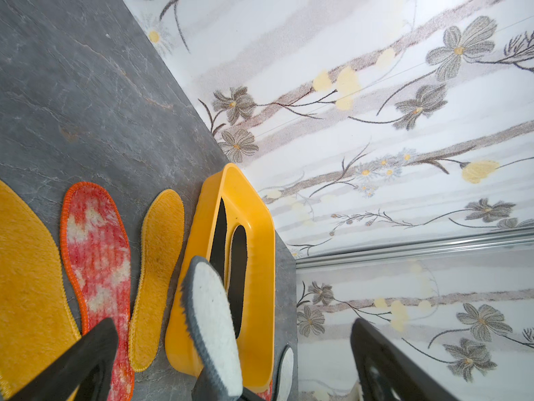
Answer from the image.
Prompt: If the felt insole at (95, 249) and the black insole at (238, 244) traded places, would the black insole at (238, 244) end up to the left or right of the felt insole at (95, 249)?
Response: left

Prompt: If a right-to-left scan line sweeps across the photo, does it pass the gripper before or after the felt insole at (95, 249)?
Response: before

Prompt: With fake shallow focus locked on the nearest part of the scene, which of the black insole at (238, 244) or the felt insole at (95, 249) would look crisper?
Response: the felt insole

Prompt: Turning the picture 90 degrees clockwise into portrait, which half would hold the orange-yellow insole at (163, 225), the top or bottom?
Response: top

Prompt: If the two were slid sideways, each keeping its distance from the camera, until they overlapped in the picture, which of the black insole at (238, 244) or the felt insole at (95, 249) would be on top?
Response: the felt insole

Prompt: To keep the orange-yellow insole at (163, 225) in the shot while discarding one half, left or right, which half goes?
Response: right

